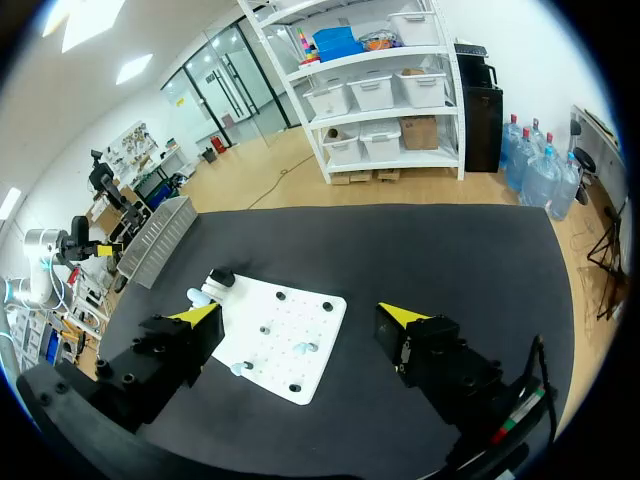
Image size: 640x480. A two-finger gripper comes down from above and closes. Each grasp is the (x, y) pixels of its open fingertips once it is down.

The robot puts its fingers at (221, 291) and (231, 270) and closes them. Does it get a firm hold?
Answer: Yes

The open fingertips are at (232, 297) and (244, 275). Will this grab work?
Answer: No

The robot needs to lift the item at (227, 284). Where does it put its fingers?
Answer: [[214, 294], [230, 265]]

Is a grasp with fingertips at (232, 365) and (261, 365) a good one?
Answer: Yes

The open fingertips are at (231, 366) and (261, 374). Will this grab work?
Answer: Yes

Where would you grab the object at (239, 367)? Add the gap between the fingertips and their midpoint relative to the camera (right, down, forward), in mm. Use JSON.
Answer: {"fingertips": [[244, 383], [251, 355]], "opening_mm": 46, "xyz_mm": [-83, 192, 244]}

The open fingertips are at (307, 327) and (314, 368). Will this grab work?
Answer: Yes

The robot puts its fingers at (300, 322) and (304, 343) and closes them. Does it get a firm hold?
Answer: No

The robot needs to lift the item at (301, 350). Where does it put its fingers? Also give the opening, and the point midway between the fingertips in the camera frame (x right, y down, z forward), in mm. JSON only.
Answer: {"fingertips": [[302, 335], [310, 362]], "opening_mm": 42, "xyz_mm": [-1, 150, 246]}

